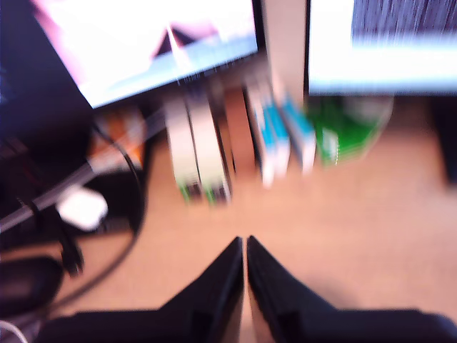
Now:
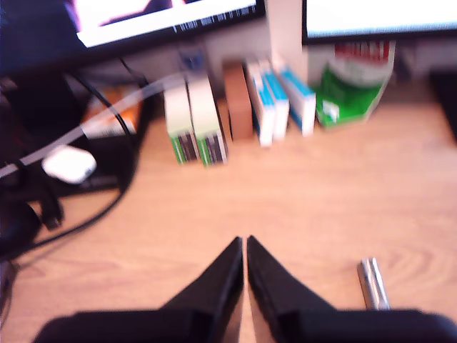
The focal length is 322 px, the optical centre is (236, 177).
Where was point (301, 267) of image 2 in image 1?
hidden
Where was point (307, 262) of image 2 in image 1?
hidden
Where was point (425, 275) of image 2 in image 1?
hidden
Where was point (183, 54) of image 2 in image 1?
hidden
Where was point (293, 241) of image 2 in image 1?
hidden
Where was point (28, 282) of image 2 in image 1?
hidden
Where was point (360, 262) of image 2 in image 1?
hidden
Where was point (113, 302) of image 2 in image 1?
out of view
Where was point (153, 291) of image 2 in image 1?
out of view
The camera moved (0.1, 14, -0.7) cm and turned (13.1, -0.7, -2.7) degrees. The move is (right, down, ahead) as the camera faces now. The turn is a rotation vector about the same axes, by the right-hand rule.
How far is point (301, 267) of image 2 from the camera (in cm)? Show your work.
In image 1: hidden, so can't triangulate
Depth by eye ≈ 30.5 cm
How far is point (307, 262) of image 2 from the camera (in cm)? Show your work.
In image 1: hidden, so can't triangulate
Depth by eye ≈ 30.9 cm
